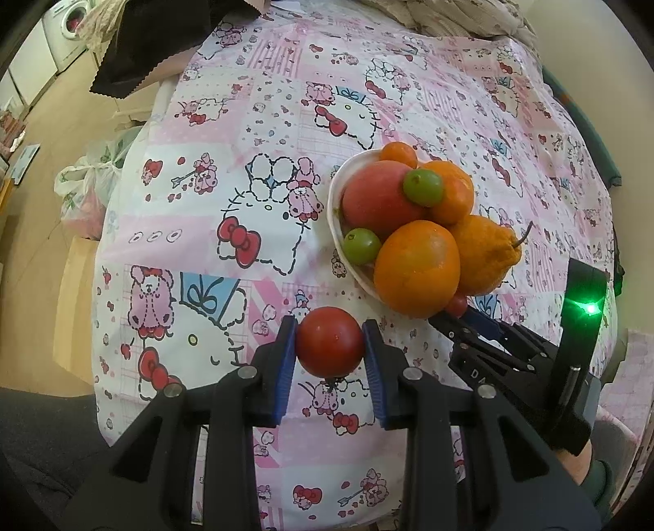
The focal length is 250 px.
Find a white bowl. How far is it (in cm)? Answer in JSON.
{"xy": [352, 161], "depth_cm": 25.9}
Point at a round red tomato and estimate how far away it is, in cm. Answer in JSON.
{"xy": [330, 347], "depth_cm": 10.6}
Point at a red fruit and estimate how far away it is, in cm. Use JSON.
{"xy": [375, 203], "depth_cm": 21.1}
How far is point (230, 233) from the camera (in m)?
0.206
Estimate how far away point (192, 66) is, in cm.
24.5
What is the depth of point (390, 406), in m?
0.067
